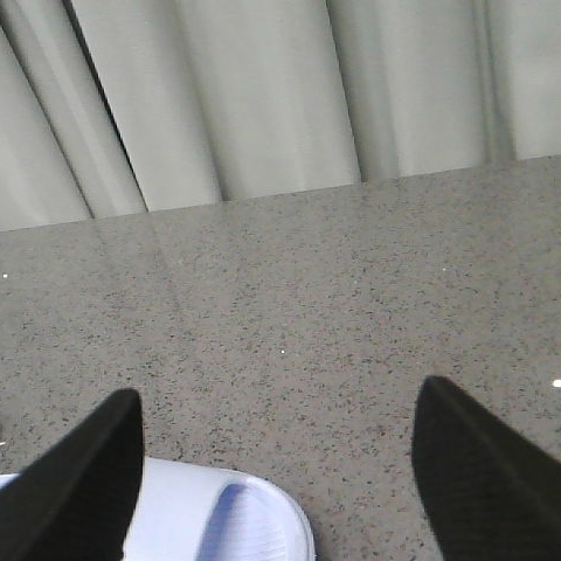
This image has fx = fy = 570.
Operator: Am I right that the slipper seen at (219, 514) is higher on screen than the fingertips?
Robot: no
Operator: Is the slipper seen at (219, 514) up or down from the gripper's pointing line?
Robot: down
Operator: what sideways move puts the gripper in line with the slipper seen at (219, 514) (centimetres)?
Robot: left 2.9 centimetres
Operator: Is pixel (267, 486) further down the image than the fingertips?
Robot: yes
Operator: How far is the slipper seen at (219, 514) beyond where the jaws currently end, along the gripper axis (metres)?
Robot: 0.125 metres
